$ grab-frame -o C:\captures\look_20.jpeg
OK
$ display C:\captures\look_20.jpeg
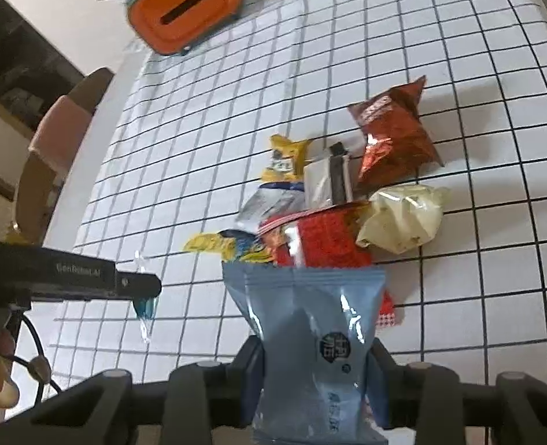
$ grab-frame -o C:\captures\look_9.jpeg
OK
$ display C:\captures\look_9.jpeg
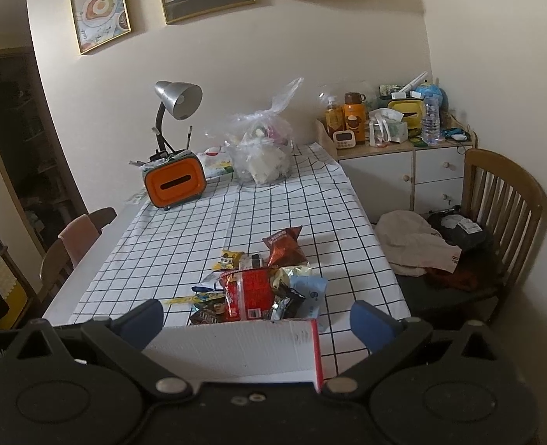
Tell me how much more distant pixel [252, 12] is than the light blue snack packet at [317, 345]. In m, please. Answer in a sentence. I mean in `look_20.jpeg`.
Subtracting the depth of the light blue snack packet at [317, 345] from that of pixel [252, 12] gives 0.562 m.
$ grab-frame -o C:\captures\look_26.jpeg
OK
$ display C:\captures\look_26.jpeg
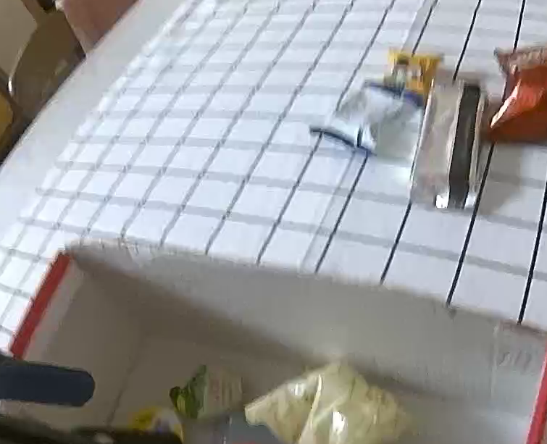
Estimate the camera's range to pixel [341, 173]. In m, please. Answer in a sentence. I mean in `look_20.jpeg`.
Seen from the camera, pixel [341, 173] lies at a depth of 0.388 m.
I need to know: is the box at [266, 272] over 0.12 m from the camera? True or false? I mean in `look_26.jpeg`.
True
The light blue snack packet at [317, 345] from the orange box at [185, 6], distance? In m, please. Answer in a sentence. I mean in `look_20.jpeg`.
Measured in 3D, the distance from the light blue snack packet at [317, 345] to the orange box at [185, 6] is 0.685 m.
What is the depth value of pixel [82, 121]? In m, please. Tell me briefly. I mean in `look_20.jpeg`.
The distance from the camera to pixel [82, 121] is 0.910 m.
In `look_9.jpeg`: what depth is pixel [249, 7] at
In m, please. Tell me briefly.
Looking through the camera, pixel [249, 7] is about 0.957 m away.
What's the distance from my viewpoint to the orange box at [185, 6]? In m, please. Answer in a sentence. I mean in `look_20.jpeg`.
Seen from the camera, the orange box at [185, 6] lies at a depth of 0.655 m.
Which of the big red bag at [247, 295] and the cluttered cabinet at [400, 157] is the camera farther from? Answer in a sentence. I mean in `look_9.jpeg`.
Comparing the big red bag at [247, 295] with the cluttered cabinet at [400, 157], the object at greater depth is the cluttered cabinet.
